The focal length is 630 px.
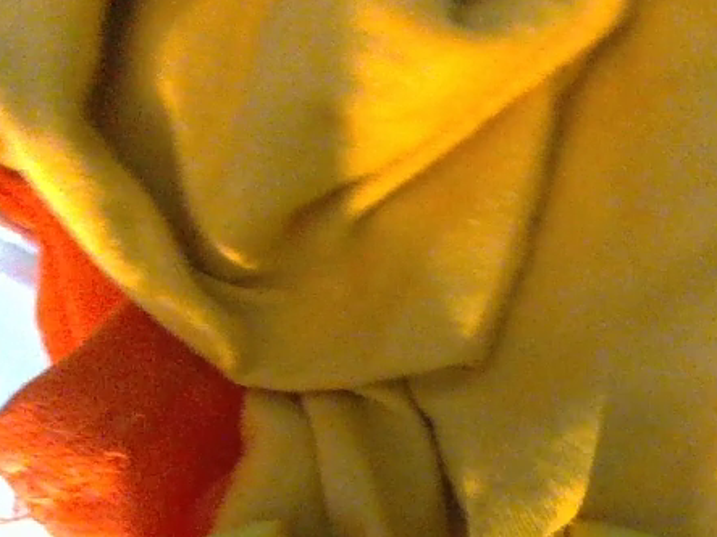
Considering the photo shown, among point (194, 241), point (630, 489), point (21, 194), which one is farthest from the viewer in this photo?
point (21, 194)

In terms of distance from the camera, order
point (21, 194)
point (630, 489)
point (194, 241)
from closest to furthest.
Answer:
point (630, 489) < point (194, 241) < point (21, 194)

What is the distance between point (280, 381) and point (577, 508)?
2.01 inches

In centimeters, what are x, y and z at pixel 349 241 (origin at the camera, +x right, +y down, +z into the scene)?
(-0.1, -0.4, 10.4)

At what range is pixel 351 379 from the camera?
10.3 centimetres

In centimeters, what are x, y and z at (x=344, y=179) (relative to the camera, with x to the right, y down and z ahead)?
(-0.2, -1.3, 9.6)

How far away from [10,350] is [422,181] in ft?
0.29

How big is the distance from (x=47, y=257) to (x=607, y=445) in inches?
4.37

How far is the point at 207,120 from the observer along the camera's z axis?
99 mm

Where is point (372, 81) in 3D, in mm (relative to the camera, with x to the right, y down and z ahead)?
(2, -24, 85)

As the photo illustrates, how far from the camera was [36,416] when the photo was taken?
0.09 m

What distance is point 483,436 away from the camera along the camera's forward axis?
0.09 m

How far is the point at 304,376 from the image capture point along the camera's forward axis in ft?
0.35

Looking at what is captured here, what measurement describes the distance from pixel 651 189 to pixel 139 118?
78 mm

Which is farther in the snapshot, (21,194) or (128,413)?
(21,194)

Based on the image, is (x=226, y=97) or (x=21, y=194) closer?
(x=226, y=97)

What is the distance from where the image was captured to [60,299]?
0.421 ft

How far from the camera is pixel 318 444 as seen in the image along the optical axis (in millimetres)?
101

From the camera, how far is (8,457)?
0.09 m

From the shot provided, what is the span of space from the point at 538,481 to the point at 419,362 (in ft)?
0.08

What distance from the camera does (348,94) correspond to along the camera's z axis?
0.09 m

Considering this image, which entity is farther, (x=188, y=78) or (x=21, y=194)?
(x=21, y=194)
